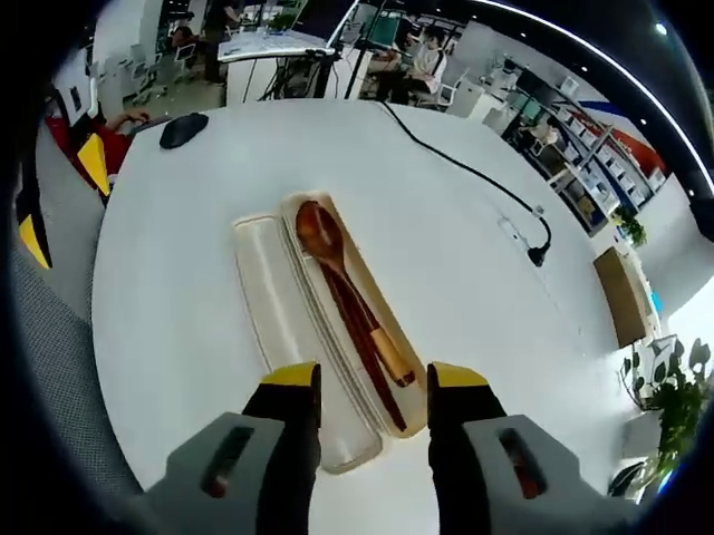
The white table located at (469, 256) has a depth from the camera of 0.285 m.
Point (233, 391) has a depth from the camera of 0.134 m.
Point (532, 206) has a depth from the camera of 0.474 m.
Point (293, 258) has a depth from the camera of 0.207 m.
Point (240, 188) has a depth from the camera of 0.238 m.
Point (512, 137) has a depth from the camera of 3.081 m.
